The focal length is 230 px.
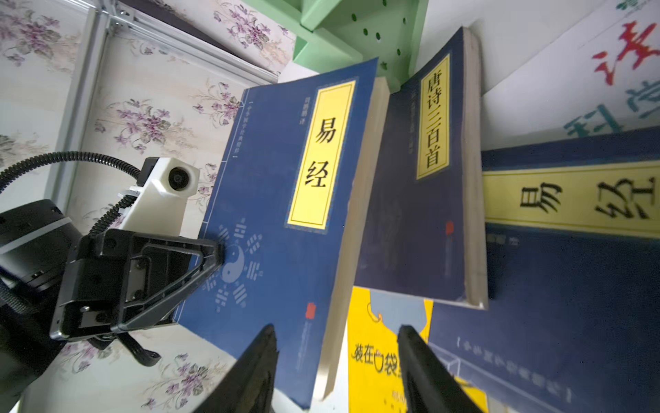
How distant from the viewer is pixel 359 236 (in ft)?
0.445

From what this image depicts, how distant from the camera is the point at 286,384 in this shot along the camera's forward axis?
0.393 ft

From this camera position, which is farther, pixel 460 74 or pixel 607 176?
pixel 460 74

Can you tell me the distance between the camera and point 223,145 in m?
0.645

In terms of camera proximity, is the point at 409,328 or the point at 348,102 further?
the point at 348,102

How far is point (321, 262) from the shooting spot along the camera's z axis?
0.420 ft

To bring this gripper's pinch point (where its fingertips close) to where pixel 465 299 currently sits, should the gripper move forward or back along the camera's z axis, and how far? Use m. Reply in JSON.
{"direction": "forward", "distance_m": 0.025}

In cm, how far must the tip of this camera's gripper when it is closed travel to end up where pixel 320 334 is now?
2.7

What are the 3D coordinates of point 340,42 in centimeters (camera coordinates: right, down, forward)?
(0.5, -12.5, 19.0)

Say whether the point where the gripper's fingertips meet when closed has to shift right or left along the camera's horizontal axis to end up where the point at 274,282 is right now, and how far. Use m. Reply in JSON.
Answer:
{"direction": "left", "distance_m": 0.035}

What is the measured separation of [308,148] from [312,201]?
3.7 cm

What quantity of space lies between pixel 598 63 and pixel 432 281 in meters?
0.142

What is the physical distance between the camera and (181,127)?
1.940 feet

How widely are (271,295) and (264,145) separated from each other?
104 millimetres

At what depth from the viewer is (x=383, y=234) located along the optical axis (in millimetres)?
193

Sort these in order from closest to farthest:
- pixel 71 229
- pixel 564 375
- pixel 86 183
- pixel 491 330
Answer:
pixel 564 375
pixel 491 330
pixel 71 229
pixel 86 183

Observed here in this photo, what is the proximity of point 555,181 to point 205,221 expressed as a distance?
0.234m

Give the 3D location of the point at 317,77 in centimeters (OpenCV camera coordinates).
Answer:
(-1.2, -8.7, 16.8)

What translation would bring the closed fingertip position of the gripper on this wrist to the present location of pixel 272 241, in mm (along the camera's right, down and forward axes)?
(-39, -28, 56)

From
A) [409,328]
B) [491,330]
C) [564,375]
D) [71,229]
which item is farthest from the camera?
[71,229]

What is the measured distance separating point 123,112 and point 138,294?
558mm

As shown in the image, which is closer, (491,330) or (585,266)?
(585,266)

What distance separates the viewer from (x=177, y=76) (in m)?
0.591

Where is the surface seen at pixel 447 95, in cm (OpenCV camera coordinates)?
(8.3, -7.4, 16.8)

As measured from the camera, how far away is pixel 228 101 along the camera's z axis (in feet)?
2.156

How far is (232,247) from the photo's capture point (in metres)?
0.168

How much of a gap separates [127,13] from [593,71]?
0.791 meters
